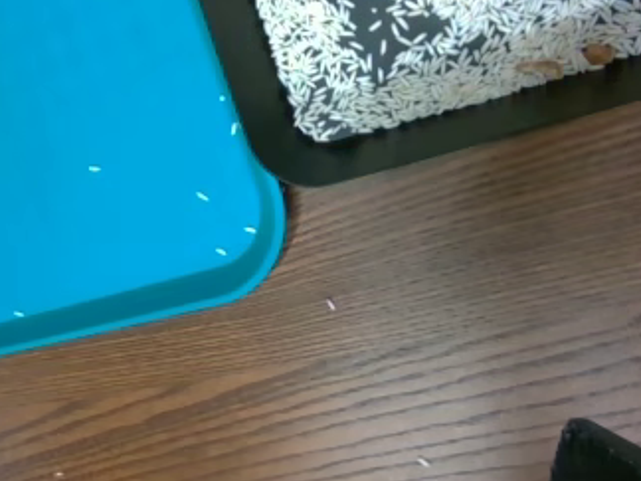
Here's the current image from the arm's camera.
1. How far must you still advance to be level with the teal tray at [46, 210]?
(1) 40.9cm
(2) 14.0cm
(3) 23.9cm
(3) 23.9cm
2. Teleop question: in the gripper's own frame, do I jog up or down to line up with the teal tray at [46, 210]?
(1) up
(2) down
(2) down
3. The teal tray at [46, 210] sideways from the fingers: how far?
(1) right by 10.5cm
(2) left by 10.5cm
(2) left by 10.5cm
